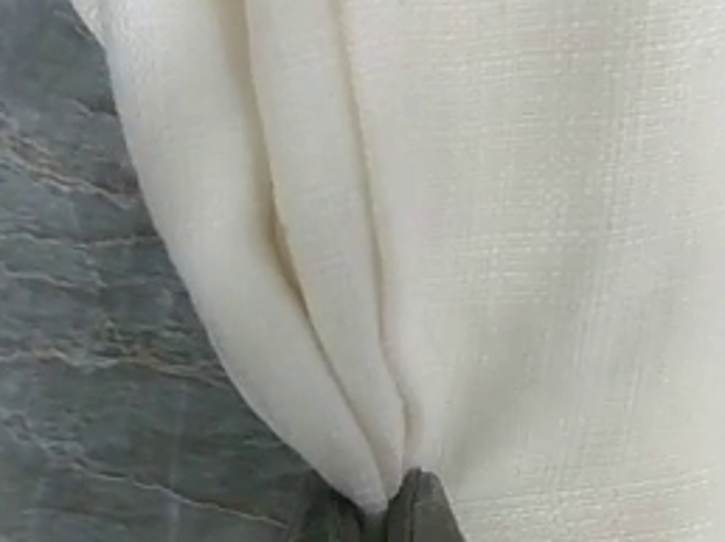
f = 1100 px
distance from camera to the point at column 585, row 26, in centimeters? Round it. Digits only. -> 13
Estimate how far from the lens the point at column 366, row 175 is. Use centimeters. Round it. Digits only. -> 13
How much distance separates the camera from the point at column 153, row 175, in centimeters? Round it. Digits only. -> 14
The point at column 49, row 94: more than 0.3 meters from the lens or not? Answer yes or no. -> no
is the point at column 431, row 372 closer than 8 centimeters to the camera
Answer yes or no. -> no
